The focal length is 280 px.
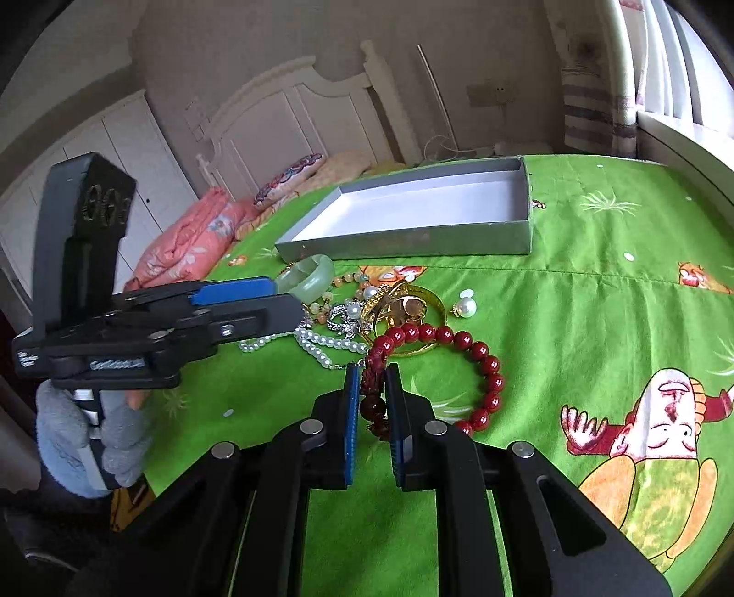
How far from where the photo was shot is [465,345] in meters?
0.16

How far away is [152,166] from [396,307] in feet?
8.16

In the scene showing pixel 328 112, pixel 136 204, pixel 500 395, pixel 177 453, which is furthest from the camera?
pixel 136 204

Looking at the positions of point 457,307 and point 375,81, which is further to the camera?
point 375,81

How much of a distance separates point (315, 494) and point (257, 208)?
1236 mm

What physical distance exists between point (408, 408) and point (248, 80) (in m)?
1.71

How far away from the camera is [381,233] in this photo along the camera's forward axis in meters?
0.25

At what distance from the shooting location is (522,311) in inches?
6.55

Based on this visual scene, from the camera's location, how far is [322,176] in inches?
40.58

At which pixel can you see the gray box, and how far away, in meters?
(413, 244), 0.245 meters

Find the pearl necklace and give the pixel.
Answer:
(321, 342)

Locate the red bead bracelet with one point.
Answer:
(477, 354)

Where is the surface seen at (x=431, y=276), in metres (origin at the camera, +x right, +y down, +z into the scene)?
(0.051, -0.023, 0.229)

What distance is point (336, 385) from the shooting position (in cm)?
18.4

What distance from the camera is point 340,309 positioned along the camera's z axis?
23.2 cm

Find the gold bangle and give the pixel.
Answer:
(415,312)

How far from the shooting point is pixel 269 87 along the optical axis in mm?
1023

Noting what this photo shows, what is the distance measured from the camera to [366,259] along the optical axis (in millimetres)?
287

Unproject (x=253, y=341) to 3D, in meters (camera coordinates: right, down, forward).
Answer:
(-0.109, 0.036, 0.247)

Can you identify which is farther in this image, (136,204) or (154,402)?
(136,204)

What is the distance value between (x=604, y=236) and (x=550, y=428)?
0.18 m

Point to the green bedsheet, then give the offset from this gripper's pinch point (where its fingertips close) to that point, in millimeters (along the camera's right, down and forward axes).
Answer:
(597, 285), offset (157, -49, 20)
